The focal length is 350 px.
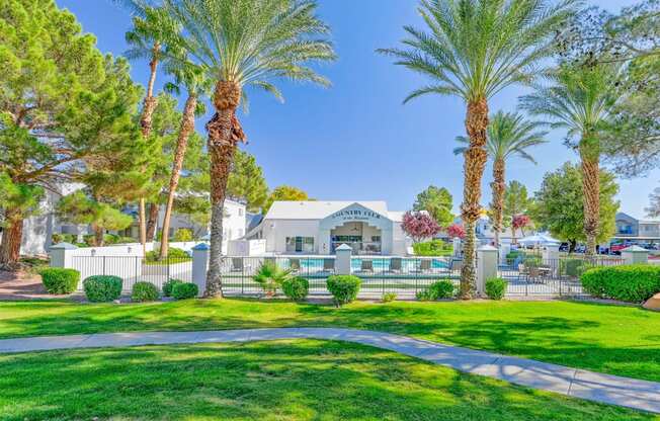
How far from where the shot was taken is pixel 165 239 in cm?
2034

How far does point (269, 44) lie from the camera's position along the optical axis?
1274 centimetres

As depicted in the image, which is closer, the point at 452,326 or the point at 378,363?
the point at 378,363

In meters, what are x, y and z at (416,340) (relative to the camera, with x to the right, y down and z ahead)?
(1.98, 2.97, 7.98)

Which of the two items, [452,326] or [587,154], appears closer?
[452,326]

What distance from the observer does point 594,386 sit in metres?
5.50

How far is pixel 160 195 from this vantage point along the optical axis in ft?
85.0

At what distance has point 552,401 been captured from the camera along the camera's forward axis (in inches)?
194

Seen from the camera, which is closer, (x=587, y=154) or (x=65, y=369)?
(x=65, y=369)

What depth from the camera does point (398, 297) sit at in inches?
541

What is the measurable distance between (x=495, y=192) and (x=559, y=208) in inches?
318

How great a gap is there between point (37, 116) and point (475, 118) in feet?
61.0

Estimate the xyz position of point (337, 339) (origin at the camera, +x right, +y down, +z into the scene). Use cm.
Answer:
(17, 294, 794)

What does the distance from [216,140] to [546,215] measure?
93.7ft

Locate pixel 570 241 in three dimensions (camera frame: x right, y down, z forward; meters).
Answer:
(21.69, 2.79, 31.47)

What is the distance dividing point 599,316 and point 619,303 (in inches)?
126

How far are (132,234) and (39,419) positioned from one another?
117ft

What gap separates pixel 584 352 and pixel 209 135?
12.3 m

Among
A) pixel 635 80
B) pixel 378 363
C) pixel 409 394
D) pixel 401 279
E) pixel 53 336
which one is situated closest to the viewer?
pixel 409 394

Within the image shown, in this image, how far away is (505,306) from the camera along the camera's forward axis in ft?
39.0

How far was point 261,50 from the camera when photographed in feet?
42.0

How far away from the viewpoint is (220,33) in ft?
39.0

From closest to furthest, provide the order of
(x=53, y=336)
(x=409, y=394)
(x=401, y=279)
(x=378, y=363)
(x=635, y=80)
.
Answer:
1. (x=409, y=394)
2. (x=378, y=363)
3. (x=53, y=336)
4. (x=635, y=80)
5. (x=401, y=279)
